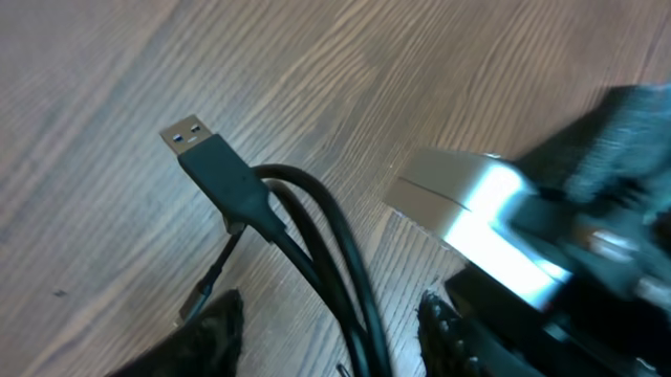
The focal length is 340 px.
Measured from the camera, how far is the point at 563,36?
460 millimetres

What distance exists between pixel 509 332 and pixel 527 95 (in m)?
0.40

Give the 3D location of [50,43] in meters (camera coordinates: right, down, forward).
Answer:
(-0.237, -0.121, 0.280)

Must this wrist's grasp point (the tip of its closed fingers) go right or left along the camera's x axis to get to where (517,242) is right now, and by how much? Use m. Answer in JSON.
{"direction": "right", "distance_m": 0.042}

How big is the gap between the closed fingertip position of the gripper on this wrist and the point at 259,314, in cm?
22.4

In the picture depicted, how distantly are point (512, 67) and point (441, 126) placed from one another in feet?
0.45

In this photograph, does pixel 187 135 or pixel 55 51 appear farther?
pixel 55 51

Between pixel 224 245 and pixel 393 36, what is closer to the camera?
pixel 224 245

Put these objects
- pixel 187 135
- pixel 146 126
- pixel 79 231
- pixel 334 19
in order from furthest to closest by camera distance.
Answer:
pixel 334 19 → pixel 146 126 → pixel 79 231 → pixel 187 135

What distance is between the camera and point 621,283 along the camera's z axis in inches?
3.01

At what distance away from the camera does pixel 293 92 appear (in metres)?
0.34

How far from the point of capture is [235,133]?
0.31 metres

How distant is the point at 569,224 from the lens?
70 mm

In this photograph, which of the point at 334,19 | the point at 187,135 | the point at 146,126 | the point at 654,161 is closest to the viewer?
the point at 654,161

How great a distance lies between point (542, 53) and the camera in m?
0.44

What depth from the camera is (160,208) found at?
0.936 ft

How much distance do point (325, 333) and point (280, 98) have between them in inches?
8.83

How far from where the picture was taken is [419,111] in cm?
37.4

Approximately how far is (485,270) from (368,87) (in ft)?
1.01

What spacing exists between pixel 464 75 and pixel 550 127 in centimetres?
13.5

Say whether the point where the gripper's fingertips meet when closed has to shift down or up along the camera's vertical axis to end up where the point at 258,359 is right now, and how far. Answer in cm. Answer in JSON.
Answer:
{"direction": "down", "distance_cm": 11.2}

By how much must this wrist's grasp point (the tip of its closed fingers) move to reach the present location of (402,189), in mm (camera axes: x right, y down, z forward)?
(21, -34, 11)

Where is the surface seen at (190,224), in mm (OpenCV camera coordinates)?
(-125, 30, 290)

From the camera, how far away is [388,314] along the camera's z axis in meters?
0.33

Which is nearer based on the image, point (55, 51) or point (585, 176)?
point (585, 176)

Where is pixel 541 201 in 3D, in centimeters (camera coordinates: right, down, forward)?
(4.3, 0.3, 7.2)
